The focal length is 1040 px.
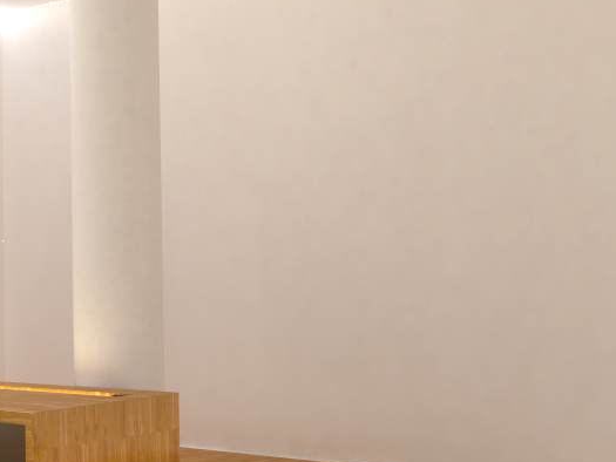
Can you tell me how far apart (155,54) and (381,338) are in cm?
208

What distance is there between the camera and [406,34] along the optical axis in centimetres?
592

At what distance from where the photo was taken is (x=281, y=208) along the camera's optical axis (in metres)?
6.45

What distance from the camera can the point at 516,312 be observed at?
545 cm

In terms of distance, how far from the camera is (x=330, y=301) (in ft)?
20.3

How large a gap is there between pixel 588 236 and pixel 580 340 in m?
0.53

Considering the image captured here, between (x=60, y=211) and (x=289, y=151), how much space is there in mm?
2193

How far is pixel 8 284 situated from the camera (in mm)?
8096

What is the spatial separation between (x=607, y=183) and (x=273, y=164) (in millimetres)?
2167

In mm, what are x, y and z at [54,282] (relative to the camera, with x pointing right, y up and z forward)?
(-1880, -379, 7763)

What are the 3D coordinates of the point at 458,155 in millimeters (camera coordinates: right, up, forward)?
(824, 415, 5692)

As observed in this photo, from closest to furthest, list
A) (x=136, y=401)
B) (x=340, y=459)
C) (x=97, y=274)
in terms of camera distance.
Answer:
(x=136, y=401) < (x=97, y=274) < (x=340, y=459)

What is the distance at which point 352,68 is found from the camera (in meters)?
6.14

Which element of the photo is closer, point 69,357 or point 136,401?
point 136,401

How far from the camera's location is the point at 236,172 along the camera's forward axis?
21.9 feet

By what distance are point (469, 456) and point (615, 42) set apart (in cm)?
230

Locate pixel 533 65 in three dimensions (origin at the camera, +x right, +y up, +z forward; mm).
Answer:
(1180, 869, 5427)

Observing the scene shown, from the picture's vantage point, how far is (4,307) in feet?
26.7

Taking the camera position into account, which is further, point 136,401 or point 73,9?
point 73,9

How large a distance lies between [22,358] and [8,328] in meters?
0.28

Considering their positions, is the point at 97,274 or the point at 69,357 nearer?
the point at 97,274

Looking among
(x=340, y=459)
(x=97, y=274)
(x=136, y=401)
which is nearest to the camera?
(x=136, y=401)

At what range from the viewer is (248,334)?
659cm
